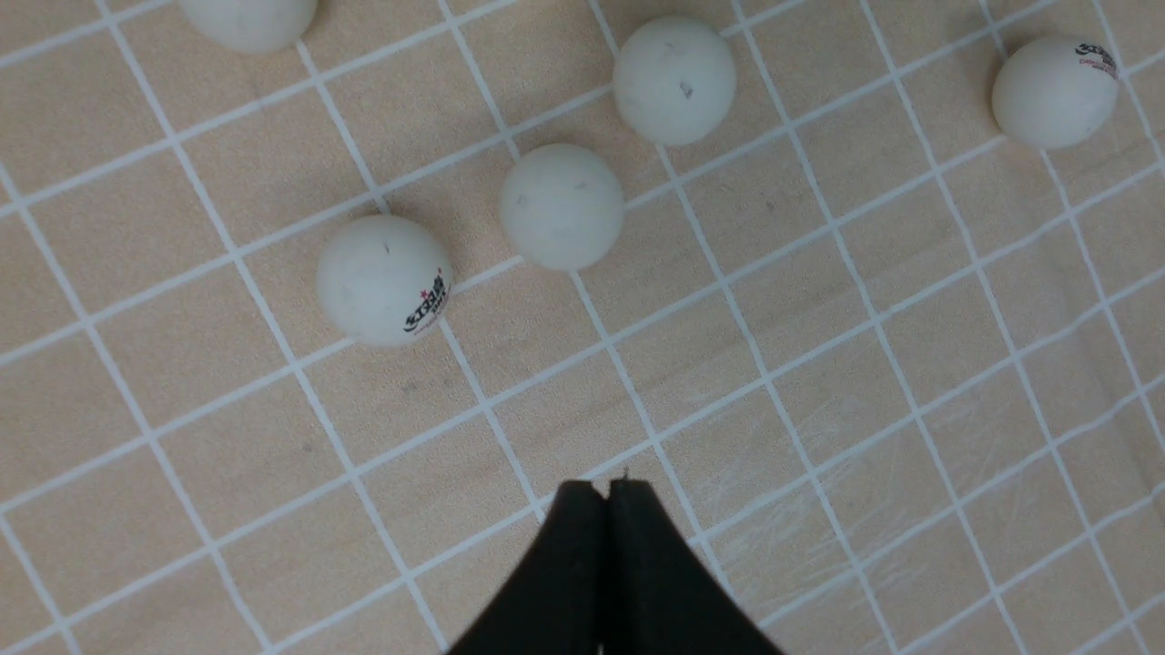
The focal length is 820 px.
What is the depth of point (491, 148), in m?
0.277
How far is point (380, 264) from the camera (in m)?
0.233
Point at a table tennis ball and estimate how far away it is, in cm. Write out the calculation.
Position in the image: (1053, 94)
Edges: (1055, 36), (1055, 148)
Apparent size = 148 - 36 = 112 px
Real size ≈ 3.8 cm
Depth = focal length * real size / apparent size = 820 * 3.8 / 112 = 27.8 cm
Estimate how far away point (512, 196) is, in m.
0.248
